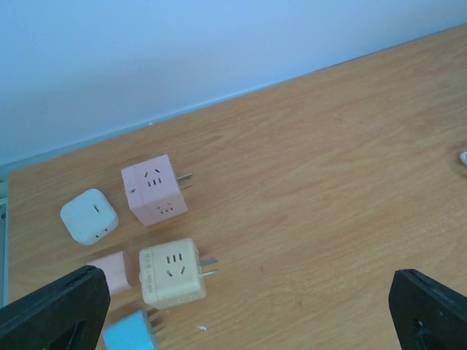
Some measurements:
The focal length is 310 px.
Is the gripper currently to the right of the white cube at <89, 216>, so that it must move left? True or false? True.
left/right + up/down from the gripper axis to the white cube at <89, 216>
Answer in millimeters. Left by 206 millimetres and down by 143 millimetres.
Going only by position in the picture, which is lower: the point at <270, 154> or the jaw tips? The jaw tips.
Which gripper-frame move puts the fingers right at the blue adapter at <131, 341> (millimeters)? Left by 118 millimetres, down by 208 millimetres and forward by 127 millimetres.
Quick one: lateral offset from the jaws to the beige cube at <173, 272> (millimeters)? Left by 77 millimetres.
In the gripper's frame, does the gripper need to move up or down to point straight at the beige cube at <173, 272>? Down.
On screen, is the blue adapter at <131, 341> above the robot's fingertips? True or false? False.
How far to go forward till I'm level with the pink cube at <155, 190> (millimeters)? About 238 millimetres.
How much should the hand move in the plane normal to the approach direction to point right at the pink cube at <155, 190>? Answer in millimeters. Left by 111 millimetres and down by 97 millimetres.
